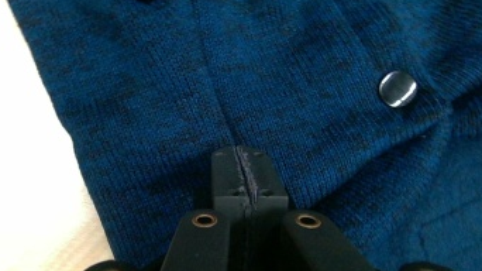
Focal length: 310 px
If a finger tracing straight across the picture must touch the blue knit before the shiny dark button located at 398,89, does it start from the left or right?

Left.

To crop this photo so the blue knit is cut out but the shiny dark button located at 398,89 stays in, which side should be trimmed: right or left?

Left.

